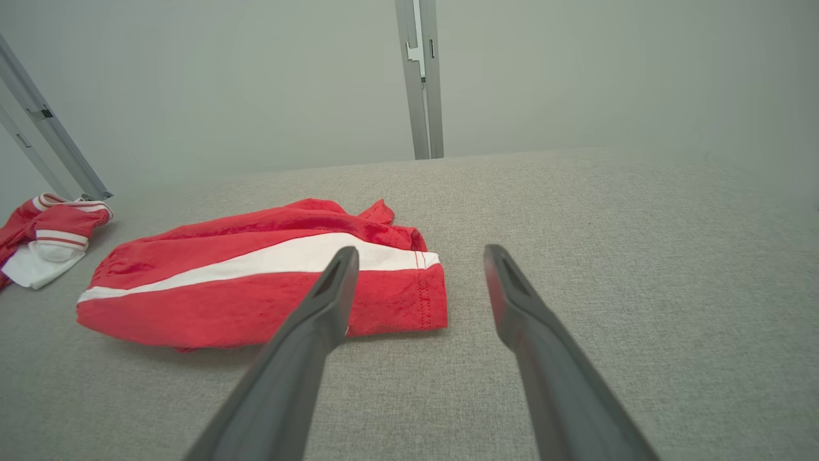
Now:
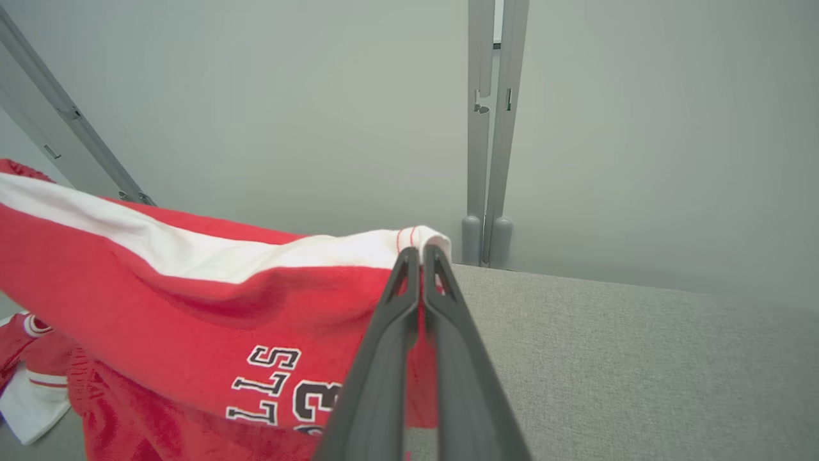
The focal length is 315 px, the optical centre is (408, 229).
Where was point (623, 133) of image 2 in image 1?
[518, 64]
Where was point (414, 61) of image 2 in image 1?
[356, 24]
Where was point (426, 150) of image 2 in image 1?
[374, 101]
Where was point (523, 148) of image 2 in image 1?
[449, 88]
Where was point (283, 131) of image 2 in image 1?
[250, 100]
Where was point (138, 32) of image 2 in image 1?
[119, 23]
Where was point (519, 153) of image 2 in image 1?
[447, 93]
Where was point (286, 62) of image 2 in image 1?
[253, 36]
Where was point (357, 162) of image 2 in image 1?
[317, 121]
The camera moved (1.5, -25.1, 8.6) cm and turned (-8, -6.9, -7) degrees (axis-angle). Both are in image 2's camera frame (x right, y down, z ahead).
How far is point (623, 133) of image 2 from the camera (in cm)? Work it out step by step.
Match in image 1: (518, 64)
Lens distortion: small
Corrected for the turn = (518, 64) rotated by (8, 6.9, 7) degrees = (601, 11)
Disparity in y = 11 − 133 = -122 px
Pixels from centre = 11 − 229 = -218 px
Depth = (focal length × move down − pixels from centre × move ahead) / disparity = (315 × (-25.1) − (-218) × 8.6) / (-122) = (-7906.5 − (-1874.8)) / (-122) = -6031.7 / (-122) = 49.4 cm
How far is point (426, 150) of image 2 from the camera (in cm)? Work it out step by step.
Match in image 1: (374, 101)
Lens distortion: small
Corrected for the turn = (374, 101) rotated by (8, 6.9, 7) degrees = (431, 46)
Disparity in y = 46 − 150 = -104 px
Pixels from centre = 46 − 229 = -183 px
Depth = (focal length × move down − pixels from centre × move ahead) / disparity = (315 × (-25.1) − (-183) × 8.6) / (-104) = (-7906.5 − (-1573.8)) / (-104) = -6332.7 / (-104) = 60.9 cm
